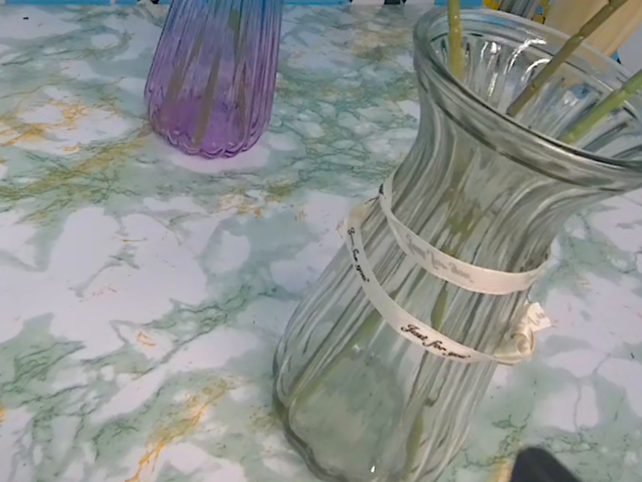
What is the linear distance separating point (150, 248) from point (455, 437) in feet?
0.689

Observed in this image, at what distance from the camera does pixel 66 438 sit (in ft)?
0.977

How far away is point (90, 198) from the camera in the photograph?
405 mm

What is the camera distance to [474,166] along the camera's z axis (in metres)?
0.218

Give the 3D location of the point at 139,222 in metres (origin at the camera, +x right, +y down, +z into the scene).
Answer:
(-0.128, -0.014, 0.408)

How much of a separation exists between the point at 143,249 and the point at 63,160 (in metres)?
0.101

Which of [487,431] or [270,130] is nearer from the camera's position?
[487,431]

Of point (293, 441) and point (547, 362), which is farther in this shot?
point (547, 362)

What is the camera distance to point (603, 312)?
0.508 metres

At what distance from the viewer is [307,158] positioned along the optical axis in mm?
521

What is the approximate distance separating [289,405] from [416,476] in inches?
2.76

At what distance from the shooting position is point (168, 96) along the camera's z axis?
1.467ft

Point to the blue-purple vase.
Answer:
[222, 13]

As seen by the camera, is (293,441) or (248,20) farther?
(248,20)

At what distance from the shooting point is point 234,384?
1.156 ft

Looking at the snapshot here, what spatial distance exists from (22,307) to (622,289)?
1.500 ft

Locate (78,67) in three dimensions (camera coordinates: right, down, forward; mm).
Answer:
(-222, -149, 504)

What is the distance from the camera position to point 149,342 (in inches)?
13.75
